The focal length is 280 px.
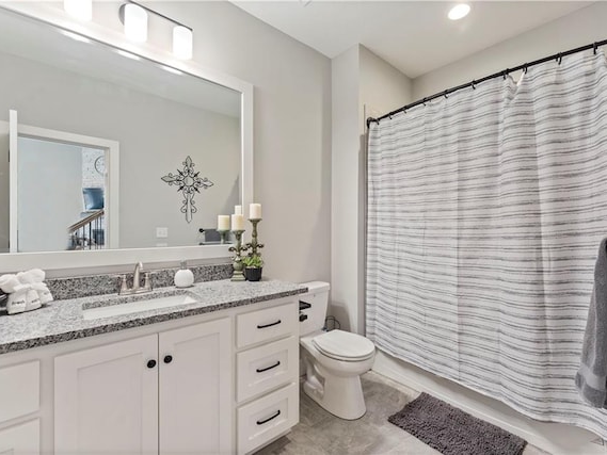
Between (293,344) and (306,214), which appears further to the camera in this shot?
(306,214)

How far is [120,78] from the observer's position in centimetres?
150

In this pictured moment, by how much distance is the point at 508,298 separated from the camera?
1.47m

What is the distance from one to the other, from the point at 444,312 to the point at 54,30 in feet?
8.31

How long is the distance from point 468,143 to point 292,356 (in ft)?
5.24

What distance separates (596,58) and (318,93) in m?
1.66

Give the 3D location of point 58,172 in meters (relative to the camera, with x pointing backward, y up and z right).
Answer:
(-1.34, 0.25, -1.11)

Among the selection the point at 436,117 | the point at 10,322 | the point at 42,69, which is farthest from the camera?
the point at 436,117

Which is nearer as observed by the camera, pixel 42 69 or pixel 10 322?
pixel 10 322

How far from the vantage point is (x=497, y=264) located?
1554 millimetres

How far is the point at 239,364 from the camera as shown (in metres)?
1.30

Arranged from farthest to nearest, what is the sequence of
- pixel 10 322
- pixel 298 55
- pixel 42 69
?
pixel 298 55 → pixel 42 69 → pixel 10 322

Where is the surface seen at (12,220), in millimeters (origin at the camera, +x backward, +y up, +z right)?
(-1241, 31, -1218)

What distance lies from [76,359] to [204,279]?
2.58 ft

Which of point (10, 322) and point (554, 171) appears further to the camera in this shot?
point (554, 171)

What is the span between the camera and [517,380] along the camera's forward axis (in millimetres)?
1435

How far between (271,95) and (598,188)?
1.92 metres

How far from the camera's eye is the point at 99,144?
1.44 meters

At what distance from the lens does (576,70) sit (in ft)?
4.23

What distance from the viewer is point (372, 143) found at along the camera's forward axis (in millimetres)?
2241

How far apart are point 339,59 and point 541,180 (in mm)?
1771

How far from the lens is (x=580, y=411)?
4.19ft

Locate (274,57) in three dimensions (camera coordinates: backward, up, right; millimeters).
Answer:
(-2086, 1244, -206)
